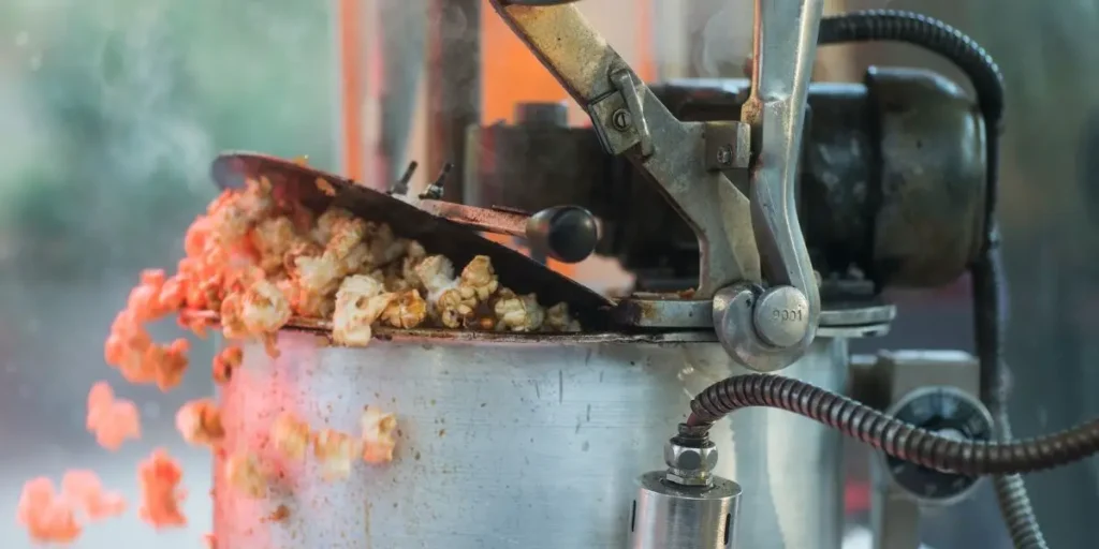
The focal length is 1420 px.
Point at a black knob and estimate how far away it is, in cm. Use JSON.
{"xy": [562, 233], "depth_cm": 60.8}
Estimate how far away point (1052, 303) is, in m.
1.027
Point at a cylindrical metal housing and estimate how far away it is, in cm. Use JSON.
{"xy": [848, 178], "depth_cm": 73.2}
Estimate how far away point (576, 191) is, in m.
0.753
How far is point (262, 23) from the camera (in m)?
1.049
